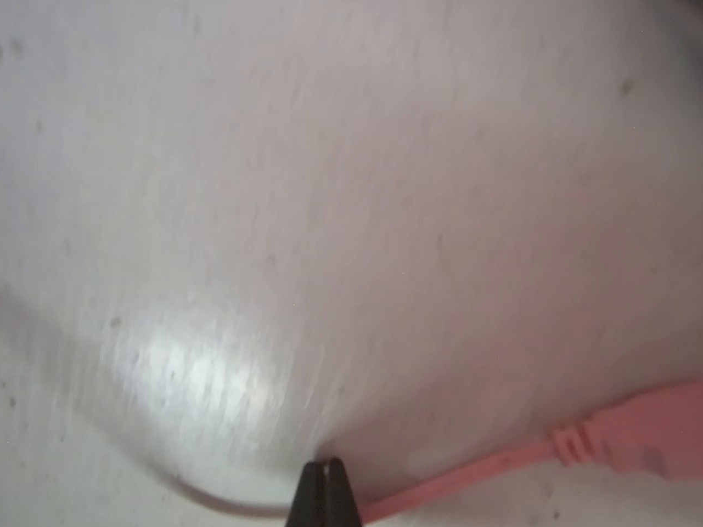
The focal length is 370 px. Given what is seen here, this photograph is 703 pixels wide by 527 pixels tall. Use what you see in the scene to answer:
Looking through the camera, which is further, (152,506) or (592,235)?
(152,506)

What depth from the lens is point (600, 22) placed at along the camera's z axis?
0.07m

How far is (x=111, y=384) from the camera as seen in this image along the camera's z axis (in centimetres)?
9.5

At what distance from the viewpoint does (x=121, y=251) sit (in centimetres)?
8.7

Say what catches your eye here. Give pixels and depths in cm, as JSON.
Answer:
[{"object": "plug", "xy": [684, 438], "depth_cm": 8.4}]

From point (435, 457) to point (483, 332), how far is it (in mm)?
33

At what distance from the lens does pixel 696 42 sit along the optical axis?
7.3 cm

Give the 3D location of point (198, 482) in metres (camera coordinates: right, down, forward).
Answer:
(-0.043, 0.058, 0.100)

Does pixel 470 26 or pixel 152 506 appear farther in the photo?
pixel 152 506

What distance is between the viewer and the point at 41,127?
0.08m

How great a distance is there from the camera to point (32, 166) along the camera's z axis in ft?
0.28

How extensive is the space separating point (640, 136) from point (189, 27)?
0.09m

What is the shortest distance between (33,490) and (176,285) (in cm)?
8.2

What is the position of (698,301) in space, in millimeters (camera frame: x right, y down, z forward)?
(72, 7, 82)

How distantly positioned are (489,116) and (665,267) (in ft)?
0.15

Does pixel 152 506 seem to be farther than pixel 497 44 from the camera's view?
Yes

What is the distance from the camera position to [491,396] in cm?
8.9

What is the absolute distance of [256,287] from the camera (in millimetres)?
87
